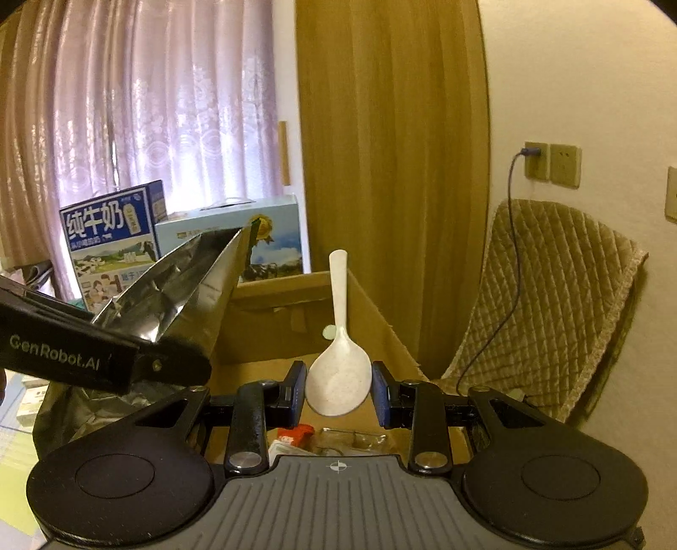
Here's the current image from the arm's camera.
Q1. From where this photo was taken, how far away is pixel (584, 273)? Tell me briefly.
A1. Roughly 42.9 centimeters.

Q2. Do you think pixel (255, 342) or the quilted chair cover @ (546, 296) is closer to the camera? Tell me briefly.
A2. Pixel (255, 342), by the look of it.

Q3. distance from camera to pixel (100, 216)? Tell me briefly.
A3. Pixel (100, 216) sits about 46.7 centimeters away.

Q4. How much distance lies between pixel (292, 176) and the quilted chair cover @ (546, 296), point to point? Tell me briefly.
A4. I get 74.4 centimeters.

Q5. What distance is pixel (352, 479) from the camera at? Tell me briefly.
A5. About 5.2 centimeters from the camera.

Q6. What's the depth of pixel (421, 235) in this frame? Tell me briefly.
A6. The depth is 76.4 centimeters.

